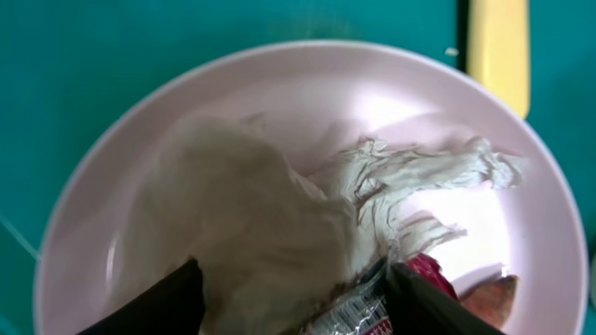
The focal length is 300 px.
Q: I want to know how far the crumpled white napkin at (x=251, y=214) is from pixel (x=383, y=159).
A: 5.0 centimeters
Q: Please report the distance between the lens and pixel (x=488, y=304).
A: 11.8 centimeters
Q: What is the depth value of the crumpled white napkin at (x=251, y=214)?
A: 9.5 centimeters
